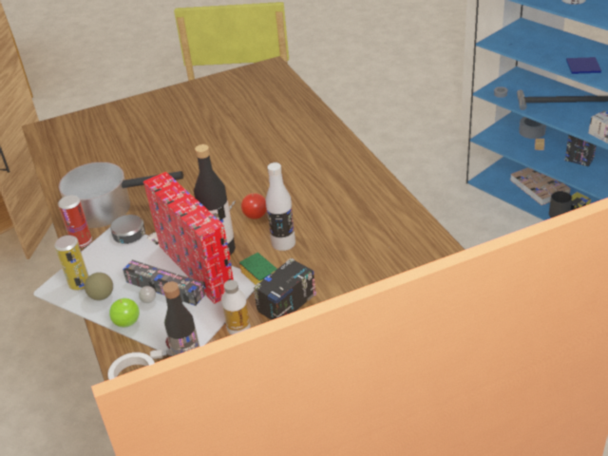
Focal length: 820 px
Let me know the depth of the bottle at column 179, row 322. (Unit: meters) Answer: 1.64 metres.
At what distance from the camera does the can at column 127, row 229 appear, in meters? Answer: 2.08 metres.
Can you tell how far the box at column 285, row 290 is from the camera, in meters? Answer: 1.81 metres.
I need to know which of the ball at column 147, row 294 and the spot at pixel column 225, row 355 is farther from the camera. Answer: The ball at column 147, row 294.
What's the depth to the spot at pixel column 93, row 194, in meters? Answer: 2.27 metres.
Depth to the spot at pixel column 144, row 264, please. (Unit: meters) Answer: 1.96 metres.
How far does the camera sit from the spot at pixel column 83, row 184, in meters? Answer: 2.25 metres.
